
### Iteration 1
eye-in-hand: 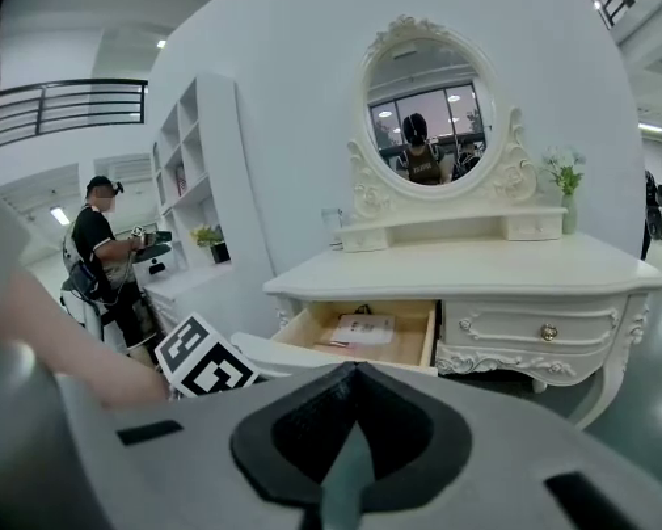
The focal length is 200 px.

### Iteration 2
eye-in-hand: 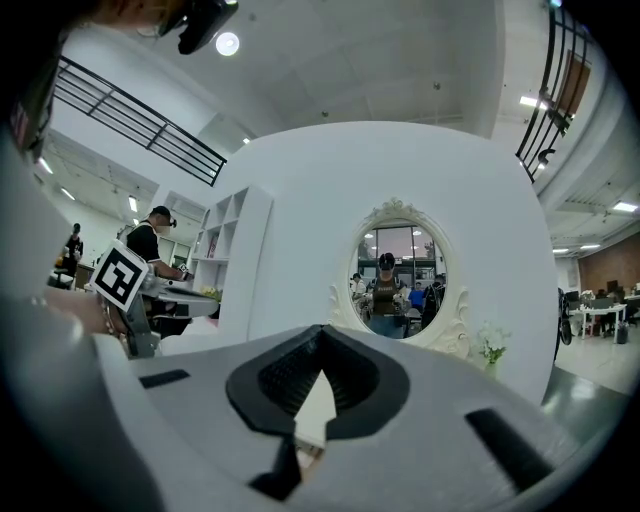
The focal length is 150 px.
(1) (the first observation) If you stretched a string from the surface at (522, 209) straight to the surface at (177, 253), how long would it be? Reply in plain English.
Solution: 2.197 m
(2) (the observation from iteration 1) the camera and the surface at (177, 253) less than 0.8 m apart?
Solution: Nope.
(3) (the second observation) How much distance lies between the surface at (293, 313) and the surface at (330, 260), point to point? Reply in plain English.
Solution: Looks like 0.400 m.
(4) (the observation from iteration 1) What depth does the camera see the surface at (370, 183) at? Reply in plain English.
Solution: 0.715 m.
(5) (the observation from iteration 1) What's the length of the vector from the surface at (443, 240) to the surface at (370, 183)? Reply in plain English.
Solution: Roughly 0.349 m.
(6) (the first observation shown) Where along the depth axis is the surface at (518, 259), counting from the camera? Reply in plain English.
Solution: About 0.327 m from the camera.
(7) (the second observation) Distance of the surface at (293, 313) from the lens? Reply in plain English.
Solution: It's 0.878 m away.
